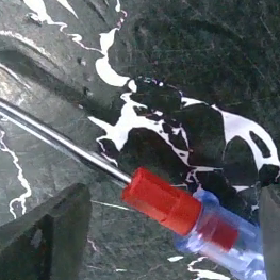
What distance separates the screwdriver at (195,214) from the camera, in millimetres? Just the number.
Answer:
139
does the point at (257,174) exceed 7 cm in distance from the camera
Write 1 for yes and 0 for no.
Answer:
1
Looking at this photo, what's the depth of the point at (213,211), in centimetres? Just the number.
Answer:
14.1
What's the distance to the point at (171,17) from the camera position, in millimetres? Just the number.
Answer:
116
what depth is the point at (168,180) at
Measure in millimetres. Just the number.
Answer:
152
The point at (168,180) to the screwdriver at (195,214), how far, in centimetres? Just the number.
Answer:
1.8
